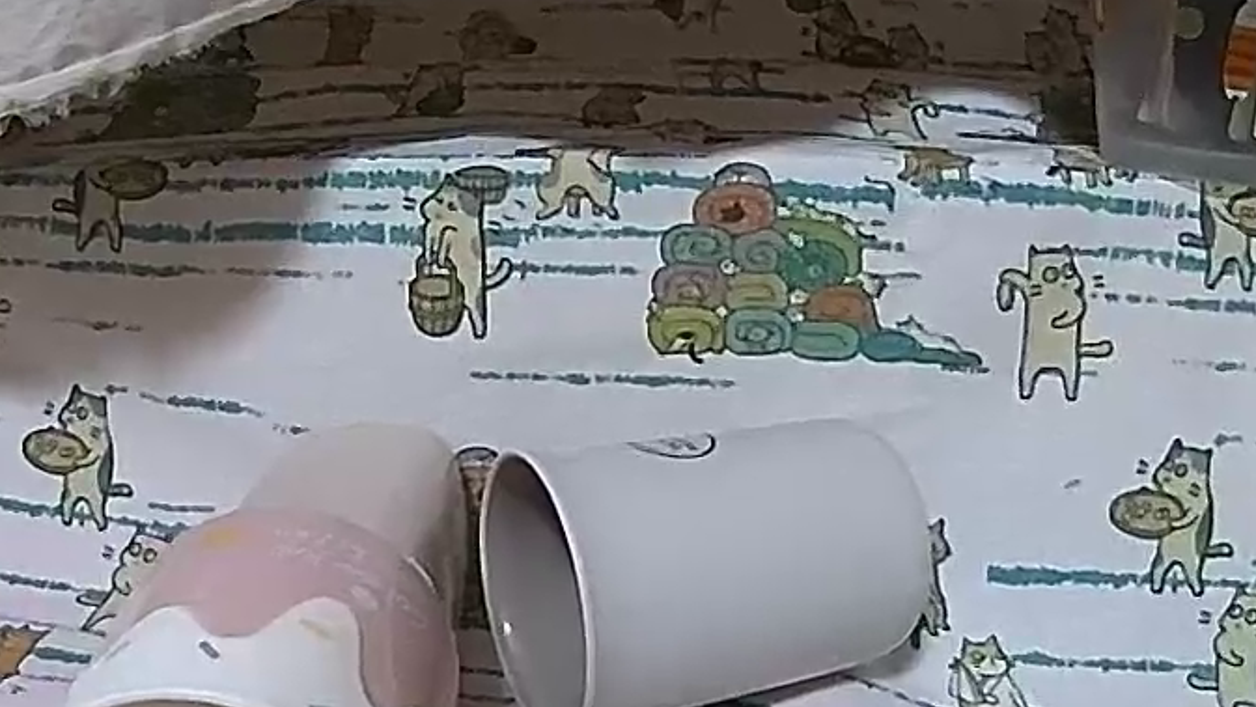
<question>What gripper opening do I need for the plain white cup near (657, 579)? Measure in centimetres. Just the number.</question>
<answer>7.2</answer>
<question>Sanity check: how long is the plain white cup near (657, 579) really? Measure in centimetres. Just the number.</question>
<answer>13.3</answer>
